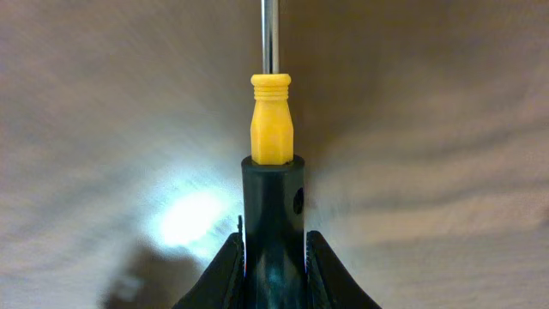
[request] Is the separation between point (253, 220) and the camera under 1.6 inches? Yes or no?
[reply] No
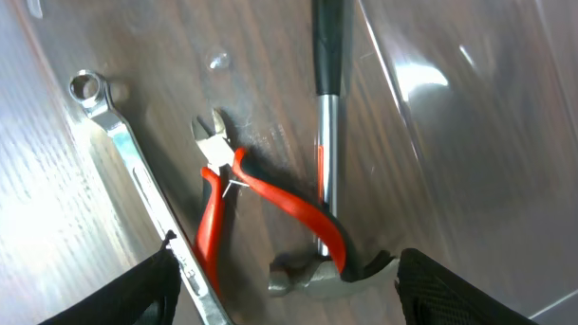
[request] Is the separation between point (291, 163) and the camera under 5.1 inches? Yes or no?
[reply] No
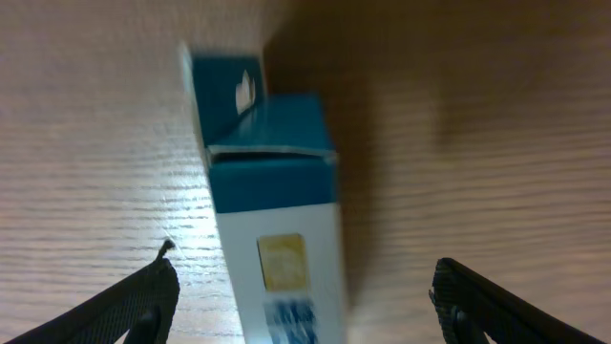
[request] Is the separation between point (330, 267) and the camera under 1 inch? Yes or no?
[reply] No
